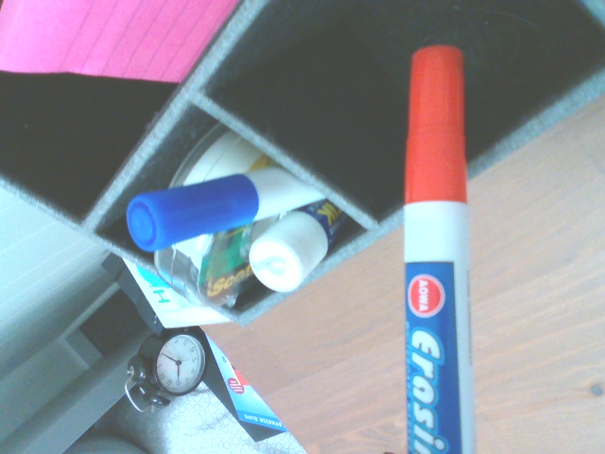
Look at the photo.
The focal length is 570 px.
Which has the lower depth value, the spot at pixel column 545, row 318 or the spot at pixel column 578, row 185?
the spot at pixel column 578, row 185

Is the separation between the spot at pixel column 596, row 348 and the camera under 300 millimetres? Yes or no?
yes

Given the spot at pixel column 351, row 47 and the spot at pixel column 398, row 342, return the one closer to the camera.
the spot at pixel column 351, row 47

